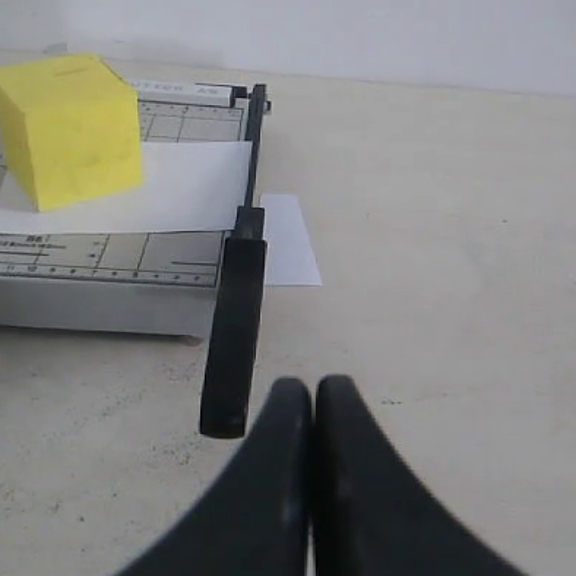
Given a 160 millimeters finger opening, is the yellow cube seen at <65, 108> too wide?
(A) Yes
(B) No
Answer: B
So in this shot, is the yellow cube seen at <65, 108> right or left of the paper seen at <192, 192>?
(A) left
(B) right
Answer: A
